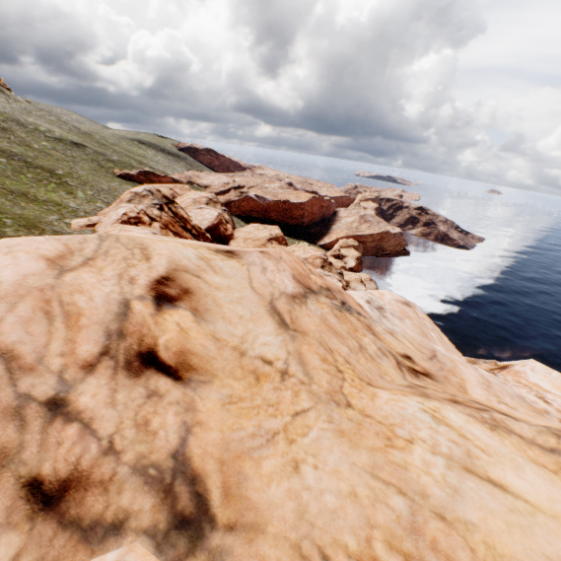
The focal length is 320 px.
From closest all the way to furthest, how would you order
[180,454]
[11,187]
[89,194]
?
1. [180,454]
2. [11,187]
3. [89,194]

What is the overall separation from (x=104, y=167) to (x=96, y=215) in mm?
27468

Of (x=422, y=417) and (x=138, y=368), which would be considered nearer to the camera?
(x=138, y=368)

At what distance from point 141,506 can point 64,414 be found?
53.1 inches

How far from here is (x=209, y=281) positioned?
6736 mm

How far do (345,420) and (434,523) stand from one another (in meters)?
1.67

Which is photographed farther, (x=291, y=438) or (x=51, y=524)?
(x=291, y=438)

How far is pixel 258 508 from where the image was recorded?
11.3 feet

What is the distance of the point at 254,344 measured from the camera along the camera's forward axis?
5.85 m

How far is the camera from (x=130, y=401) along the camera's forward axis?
12.9 ft

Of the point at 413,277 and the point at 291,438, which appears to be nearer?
the point at 291,438

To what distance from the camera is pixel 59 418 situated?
3419mm

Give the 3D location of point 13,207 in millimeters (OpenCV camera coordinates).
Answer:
(-30924, -8432, 35799)

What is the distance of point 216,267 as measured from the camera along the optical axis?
7.25 metres

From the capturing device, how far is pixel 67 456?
313 cm

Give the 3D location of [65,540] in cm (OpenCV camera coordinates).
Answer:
(-183, 221, 266)

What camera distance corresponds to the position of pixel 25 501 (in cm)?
279

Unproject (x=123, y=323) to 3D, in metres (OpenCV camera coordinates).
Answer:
(-2.47, 0.68, 4.92)

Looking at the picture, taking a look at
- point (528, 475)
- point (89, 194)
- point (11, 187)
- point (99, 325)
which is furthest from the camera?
point (89, 194)

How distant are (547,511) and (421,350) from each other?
20.8 ft

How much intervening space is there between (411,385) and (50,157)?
70745 millimetres

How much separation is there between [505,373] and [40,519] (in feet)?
63.2

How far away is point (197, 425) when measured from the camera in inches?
159
